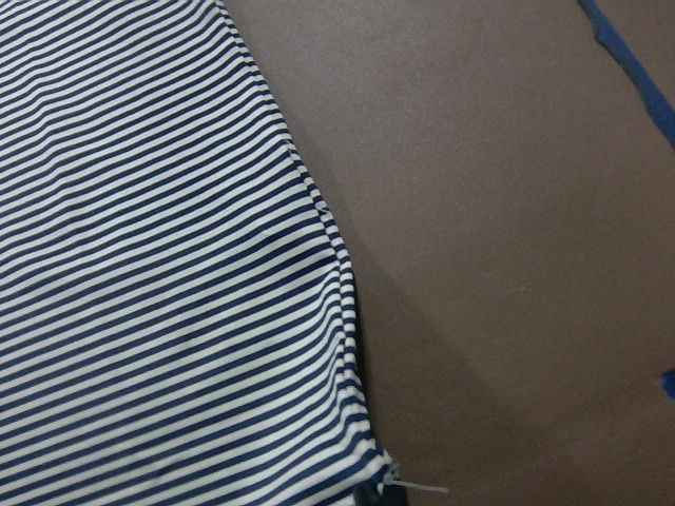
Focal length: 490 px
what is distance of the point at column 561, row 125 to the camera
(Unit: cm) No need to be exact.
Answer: Looks like 22 centimeters.
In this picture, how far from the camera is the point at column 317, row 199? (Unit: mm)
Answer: Close to 220 millimeters.
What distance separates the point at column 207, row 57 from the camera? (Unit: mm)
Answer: 252 millimeters or so.
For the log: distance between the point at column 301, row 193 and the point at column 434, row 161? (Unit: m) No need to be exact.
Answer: Straight line: 0.06 meters.
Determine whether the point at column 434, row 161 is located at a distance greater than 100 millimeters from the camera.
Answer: yes
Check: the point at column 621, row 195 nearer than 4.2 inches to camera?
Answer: no
